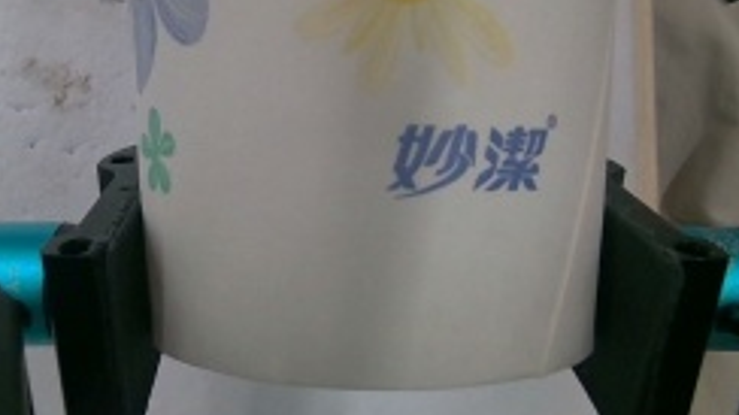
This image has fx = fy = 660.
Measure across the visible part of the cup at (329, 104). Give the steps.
Real size ≈ 4.4 cm
Endpoints: (140, 104), (607, 104)
Size in the image = 607 − 140 = 467 px
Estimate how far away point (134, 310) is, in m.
0.070
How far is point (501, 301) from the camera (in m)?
0.057
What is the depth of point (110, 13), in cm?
19.6
